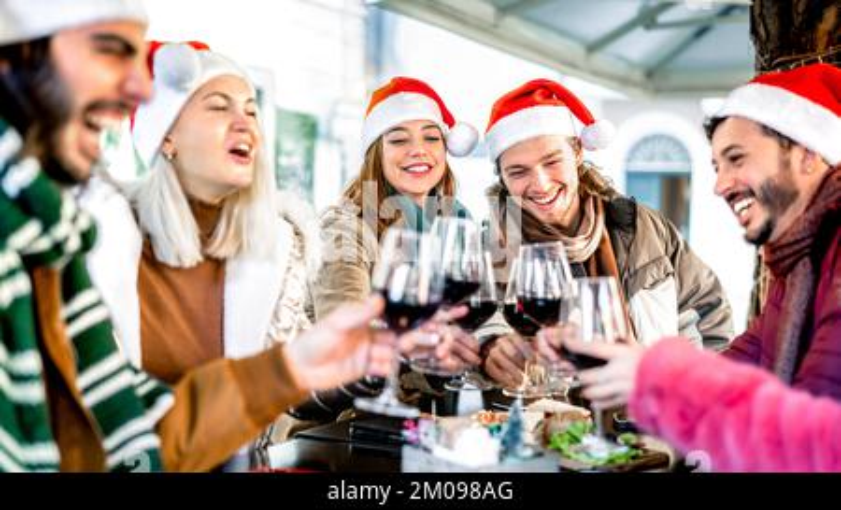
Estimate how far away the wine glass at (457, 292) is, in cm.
121.1
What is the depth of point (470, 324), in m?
1.28
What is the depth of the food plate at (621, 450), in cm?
116.9
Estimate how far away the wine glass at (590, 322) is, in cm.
112.3
